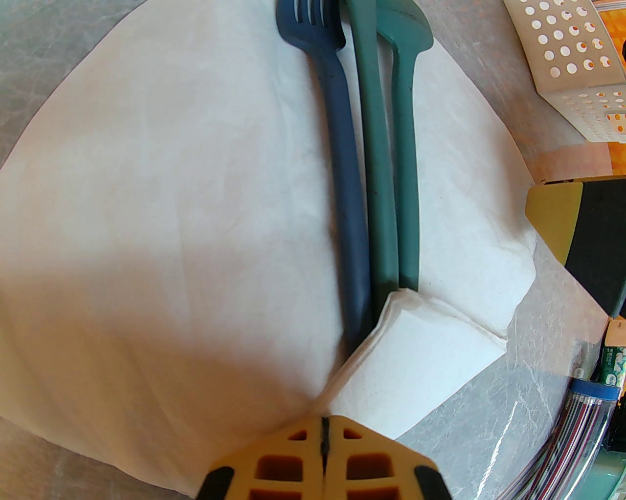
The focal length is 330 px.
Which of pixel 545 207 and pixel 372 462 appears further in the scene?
pixel 545 207

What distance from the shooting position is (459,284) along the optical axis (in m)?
0.12

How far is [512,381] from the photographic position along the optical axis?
0.522ft

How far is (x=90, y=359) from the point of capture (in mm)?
61

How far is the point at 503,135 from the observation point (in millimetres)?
140

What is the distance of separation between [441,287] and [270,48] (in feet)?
0.32

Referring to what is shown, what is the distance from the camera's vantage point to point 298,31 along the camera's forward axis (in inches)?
3.04

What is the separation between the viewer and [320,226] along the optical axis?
8.8 centimetres

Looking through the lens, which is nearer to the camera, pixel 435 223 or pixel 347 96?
pixel 347 96

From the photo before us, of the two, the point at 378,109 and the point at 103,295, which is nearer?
the point at 103,295

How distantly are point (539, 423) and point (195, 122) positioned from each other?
315 mm

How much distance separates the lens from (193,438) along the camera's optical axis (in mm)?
73

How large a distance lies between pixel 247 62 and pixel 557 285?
0.772ft

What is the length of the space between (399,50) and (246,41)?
0.171ft

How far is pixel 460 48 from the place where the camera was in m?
0.12

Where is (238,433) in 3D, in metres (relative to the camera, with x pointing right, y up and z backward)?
(-0.022, -0.047, -0.079)

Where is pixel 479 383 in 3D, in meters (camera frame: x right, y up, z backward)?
(0.079, -0.059, -0.137)

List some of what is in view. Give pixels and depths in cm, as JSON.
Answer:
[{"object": "paper napkin", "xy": [146, 219], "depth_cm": 6.7}]
